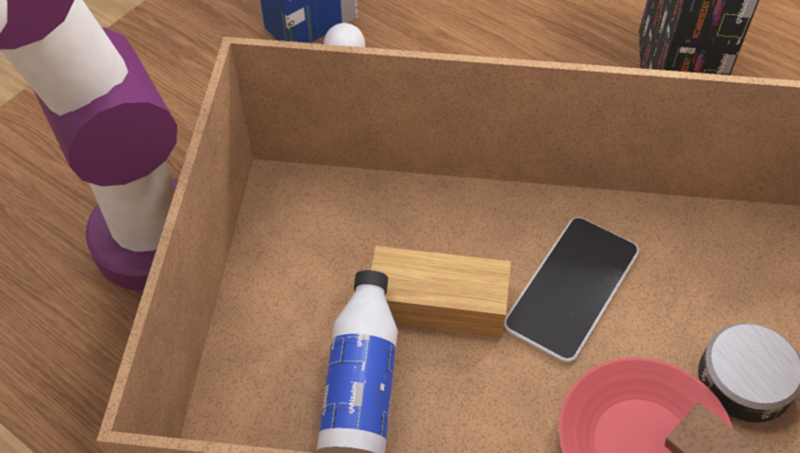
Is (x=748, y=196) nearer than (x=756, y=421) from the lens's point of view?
No

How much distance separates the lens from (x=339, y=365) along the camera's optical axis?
802mm

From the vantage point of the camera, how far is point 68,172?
1.014 metres

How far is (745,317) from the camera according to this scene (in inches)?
35.61

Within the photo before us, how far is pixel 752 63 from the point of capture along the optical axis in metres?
1.104

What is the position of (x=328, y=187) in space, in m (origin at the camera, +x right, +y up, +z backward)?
(-0.074, 0.041, -0.997)

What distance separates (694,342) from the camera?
2.918 feet

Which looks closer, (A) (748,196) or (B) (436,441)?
(B) (436,441)

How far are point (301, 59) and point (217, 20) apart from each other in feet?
0.992

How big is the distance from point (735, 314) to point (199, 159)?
516mm

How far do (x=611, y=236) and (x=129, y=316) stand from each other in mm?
474

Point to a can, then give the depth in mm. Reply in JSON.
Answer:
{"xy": [751, 372], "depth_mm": 832}

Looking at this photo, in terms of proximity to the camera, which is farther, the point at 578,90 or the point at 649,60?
the point at 649,60

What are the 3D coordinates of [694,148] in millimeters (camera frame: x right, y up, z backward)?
(286, 75, -929)

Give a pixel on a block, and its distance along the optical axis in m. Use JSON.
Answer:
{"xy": [444, 290], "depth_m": 0.874}

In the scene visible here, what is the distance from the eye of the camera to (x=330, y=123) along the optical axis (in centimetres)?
95.9

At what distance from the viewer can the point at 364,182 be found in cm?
100.1

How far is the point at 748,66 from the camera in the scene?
43.37 inches

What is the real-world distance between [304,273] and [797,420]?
0.470 meters
